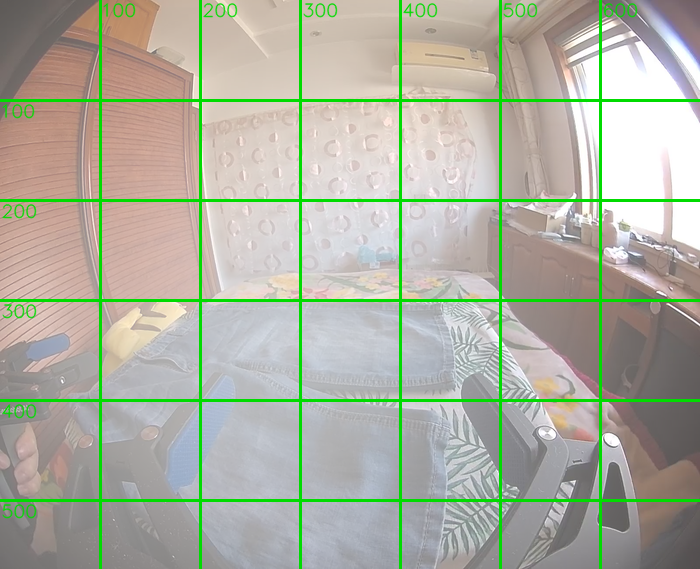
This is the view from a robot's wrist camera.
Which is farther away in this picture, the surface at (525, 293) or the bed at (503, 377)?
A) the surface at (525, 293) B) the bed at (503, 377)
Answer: A
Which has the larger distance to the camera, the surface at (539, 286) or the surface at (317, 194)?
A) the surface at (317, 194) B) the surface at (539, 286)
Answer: A
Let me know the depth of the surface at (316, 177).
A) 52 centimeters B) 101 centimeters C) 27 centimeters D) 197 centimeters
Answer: D
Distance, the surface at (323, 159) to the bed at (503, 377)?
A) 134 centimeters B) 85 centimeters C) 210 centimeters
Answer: C
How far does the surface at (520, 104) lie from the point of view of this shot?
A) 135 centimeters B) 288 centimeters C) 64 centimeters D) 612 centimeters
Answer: A
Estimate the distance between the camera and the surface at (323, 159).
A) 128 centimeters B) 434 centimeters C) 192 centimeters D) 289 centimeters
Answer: C
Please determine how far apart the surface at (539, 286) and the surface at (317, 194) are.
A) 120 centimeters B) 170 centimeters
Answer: B
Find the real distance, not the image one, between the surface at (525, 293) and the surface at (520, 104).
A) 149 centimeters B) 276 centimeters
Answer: A
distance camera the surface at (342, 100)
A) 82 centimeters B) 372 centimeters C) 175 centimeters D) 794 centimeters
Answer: C
